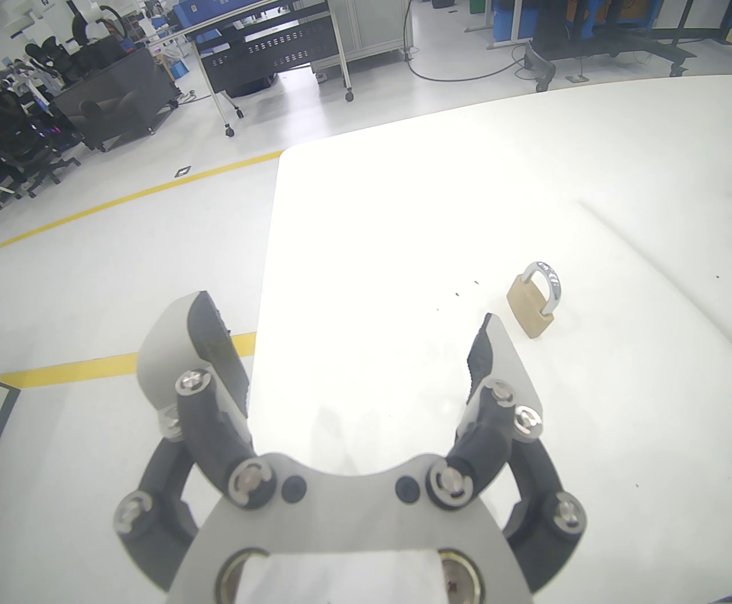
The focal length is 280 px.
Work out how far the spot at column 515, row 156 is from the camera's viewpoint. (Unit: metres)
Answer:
~0.351 m
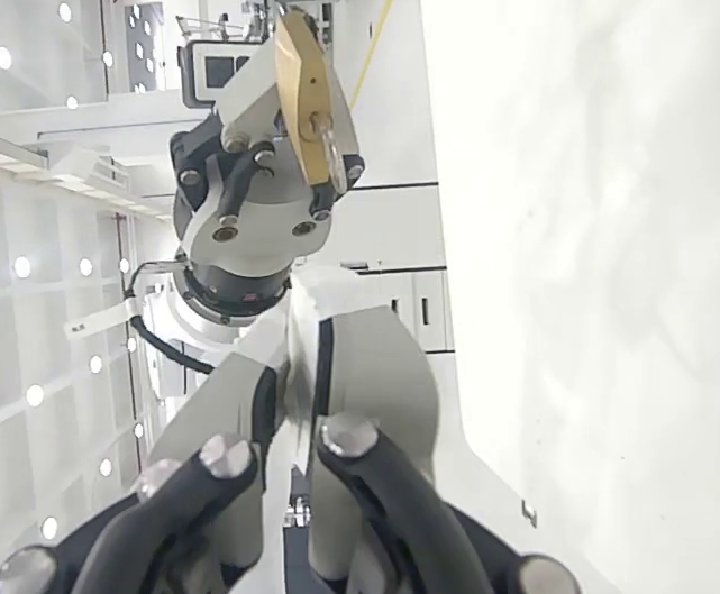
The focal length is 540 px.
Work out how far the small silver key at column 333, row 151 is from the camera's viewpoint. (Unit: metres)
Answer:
~0.178 m
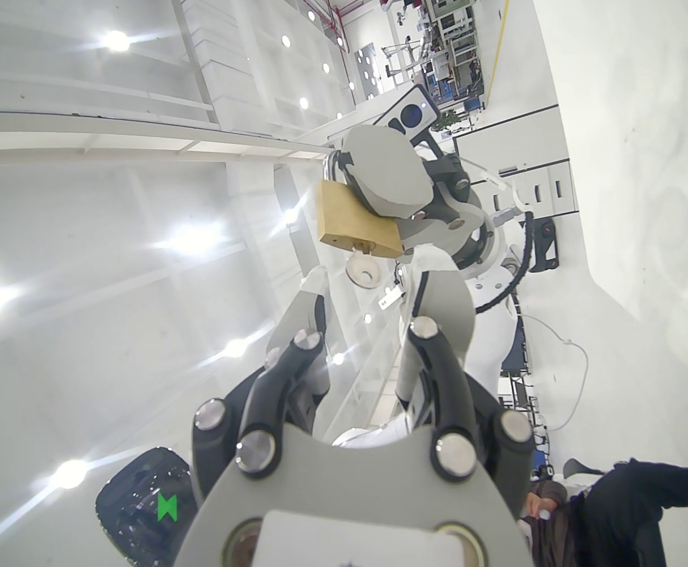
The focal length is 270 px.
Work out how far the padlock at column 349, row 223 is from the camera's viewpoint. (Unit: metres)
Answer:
~0.166 m
